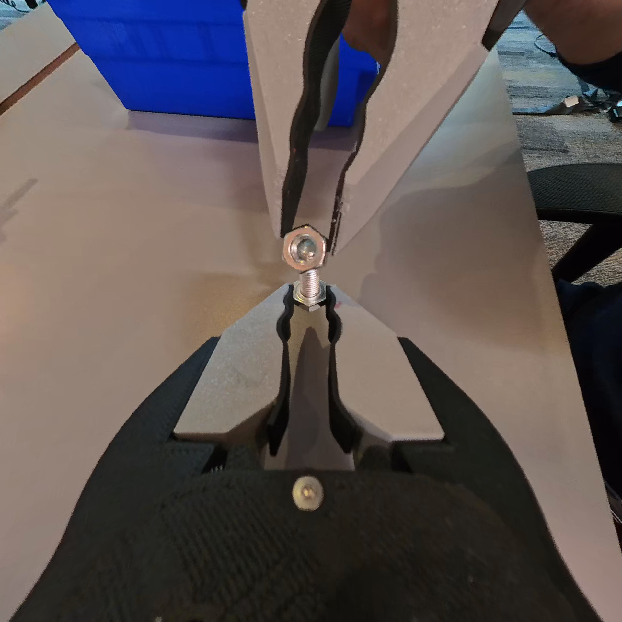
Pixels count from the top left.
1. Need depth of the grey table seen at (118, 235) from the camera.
222 millimetres
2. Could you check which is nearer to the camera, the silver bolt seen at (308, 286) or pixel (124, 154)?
the silver bolt seen at (308, 286)
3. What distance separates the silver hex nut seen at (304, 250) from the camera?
103 millimetres
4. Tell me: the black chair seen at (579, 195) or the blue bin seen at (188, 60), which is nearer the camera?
the blue bin
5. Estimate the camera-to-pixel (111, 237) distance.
221 millimetres
